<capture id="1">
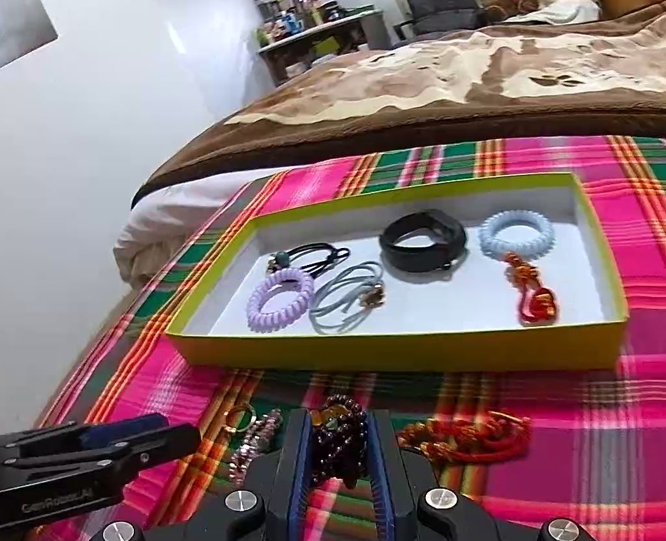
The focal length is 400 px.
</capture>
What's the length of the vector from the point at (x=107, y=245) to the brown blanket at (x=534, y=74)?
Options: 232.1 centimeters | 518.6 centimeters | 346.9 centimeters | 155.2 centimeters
155.2 centimeters
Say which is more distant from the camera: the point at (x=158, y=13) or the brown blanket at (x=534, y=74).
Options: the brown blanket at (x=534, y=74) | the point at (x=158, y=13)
the point at (x=158, y=13)
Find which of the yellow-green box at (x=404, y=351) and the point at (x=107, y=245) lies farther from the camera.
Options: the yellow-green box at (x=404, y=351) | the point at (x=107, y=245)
the point at (x=107, y=245)
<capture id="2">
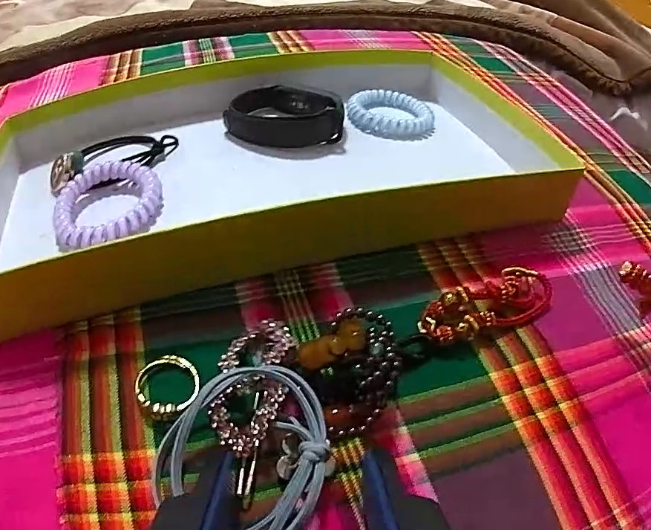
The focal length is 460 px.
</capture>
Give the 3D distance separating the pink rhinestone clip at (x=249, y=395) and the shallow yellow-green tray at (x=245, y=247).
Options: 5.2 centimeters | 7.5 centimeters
5.2 centimeters
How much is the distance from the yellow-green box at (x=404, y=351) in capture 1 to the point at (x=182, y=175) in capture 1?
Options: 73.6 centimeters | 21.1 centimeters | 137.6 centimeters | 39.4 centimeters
73.6 centimeters
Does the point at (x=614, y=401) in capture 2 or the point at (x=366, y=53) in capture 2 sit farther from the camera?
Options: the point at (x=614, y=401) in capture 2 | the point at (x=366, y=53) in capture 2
the point at (x=366, y=53) in capture 2
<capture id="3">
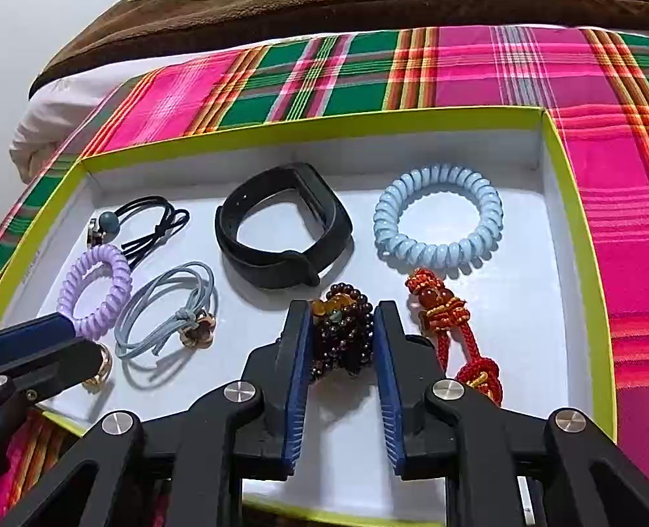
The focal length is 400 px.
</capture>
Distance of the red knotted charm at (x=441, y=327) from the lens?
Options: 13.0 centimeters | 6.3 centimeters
13.0 centimeters
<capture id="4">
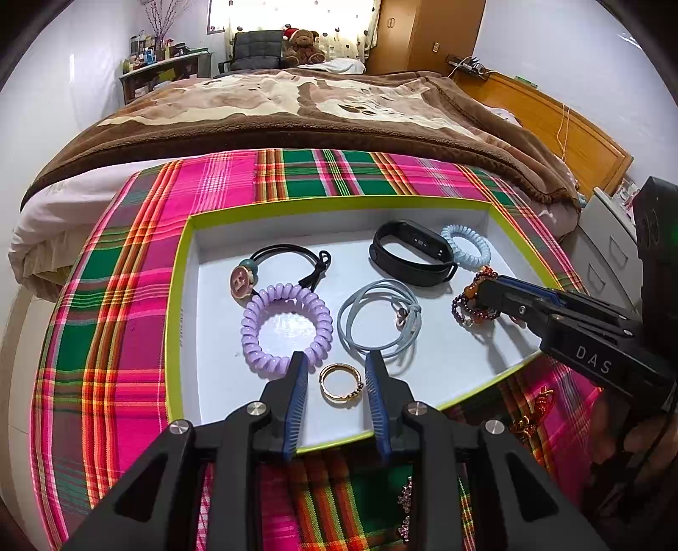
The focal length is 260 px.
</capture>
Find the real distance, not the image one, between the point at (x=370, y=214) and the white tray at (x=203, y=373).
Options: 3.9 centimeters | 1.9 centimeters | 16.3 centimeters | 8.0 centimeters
16.3 centimeters
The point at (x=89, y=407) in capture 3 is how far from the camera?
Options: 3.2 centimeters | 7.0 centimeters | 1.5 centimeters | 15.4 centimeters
15.4 centimeters
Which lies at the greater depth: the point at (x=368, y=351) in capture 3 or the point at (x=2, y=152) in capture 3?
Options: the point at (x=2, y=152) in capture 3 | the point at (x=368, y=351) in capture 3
the point at (x=2, y=152) in capture 3
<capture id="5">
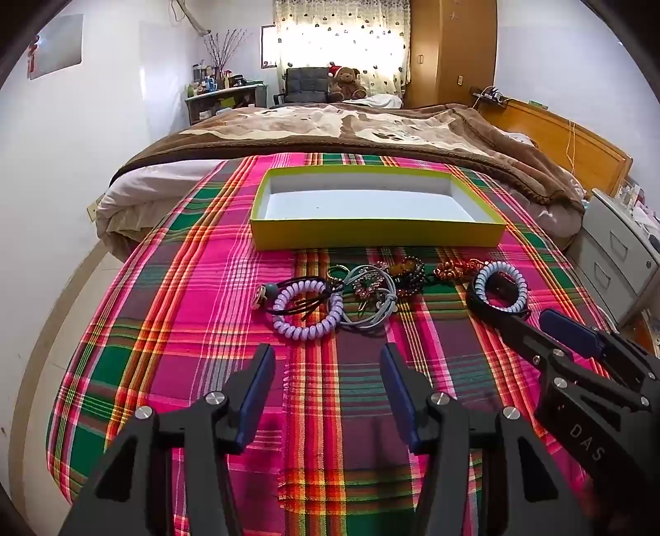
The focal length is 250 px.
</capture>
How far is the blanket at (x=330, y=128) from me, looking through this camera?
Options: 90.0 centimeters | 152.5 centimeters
90.0 centimeters
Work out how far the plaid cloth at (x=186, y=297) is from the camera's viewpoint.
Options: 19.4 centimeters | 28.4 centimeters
19.4 centimeters
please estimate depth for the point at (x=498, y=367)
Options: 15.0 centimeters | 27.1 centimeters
15.0 centimeters
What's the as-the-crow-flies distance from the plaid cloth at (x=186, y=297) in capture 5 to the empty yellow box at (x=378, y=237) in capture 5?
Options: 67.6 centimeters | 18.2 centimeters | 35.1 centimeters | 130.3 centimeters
18.2 centimeters
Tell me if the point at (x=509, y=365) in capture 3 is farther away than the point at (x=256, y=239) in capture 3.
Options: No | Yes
No
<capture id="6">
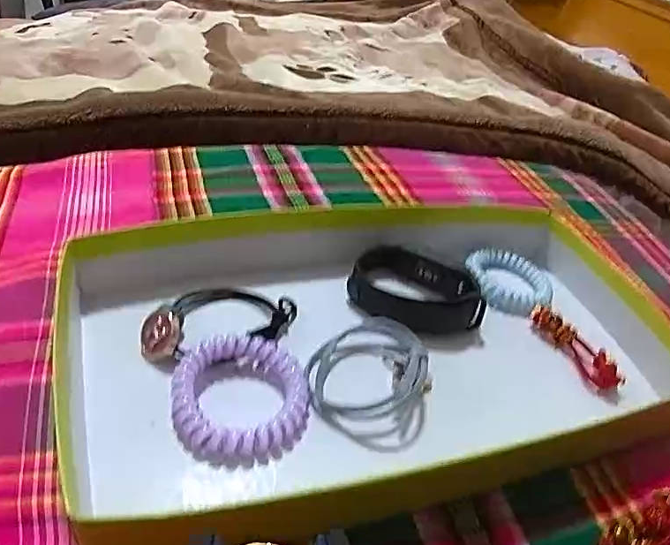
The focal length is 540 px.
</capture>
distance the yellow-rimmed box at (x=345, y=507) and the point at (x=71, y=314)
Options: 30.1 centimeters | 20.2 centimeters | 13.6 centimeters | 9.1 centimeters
13.6 centimeters
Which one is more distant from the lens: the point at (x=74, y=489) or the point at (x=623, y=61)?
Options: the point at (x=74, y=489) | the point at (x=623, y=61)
the point at (x=623, y=61)
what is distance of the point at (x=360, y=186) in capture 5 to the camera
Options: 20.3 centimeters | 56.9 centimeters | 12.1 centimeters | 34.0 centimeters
34.0 centimeters
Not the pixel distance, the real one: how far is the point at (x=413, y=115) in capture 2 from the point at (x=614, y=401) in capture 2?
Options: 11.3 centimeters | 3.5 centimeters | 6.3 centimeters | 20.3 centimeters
20.3 centimeters
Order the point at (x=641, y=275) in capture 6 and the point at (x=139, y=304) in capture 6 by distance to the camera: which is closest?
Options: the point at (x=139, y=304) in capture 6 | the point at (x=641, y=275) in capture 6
the point at (x=139, y=304) in capture 6
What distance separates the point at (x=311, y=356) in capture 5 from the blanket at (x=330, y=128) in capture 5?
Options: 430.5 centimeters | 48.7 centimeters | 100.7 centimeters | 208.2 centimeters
100.7 centimeters
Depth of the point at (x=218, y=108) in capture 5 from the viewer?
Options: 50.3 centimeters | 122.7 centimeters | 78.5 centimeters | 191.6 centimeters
191.6 centimeters
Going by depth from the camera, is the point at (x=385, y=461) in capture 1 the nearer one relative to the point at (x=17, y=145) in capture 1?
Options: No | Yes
Yes
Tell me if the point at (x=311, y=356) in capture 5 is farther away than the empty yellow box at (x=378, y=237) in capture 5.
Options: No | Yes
No
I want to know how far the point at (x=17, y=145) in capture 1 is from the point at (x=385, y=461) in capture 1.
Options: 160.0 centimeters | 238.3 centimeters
160.0 centimeters
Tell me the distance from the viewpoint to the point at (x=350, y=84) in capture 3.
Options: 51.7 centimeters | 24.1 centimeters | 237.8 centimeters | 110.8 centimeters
24.1 centimeters
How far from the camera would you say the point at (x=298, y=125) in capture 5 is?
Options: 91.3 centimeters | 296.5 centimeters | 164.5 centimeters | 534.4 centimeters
91.3 centimeters
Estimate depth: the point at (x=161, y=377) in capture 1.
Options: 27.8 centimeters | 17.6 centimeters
27.8 centimeters
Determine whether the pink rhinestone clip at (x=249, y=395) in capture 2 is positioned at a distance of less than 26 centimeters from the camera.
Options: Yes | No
Yes
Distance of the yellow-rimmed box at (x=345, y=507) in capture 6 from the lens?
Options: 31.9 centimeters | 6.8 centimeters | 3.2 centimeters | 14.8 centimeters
14.8 centimeters
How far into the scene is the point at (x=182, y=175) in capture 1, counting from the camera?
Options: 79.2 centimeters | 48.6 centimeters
79.2 centimeters
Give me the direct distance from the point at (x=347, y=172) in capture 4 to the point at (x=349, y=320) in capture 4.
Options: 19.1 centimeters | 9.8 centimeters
19.1 centimeters
